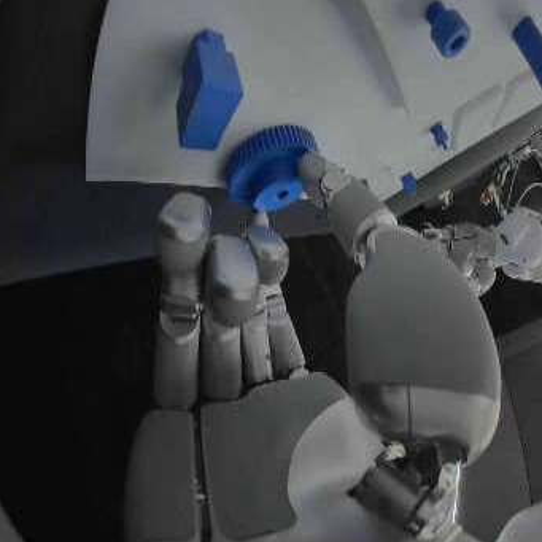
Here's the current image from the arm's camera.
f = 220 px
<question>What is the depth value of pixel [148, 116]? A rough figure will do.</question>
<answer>Approximately 0.07 m</answer>
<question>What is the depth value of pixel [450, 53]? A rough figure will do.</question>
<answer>Approximately 0.04 m</answer>
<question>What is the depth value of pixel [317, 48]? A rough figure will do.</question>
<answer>Approximately 0.06 m</answer>
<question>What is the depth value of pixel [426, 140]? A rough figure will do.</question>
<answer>Approximately 0.16 m</answer>
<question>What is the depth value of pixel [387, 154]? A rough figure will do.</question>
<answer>Approximately 0.17 m</answer>
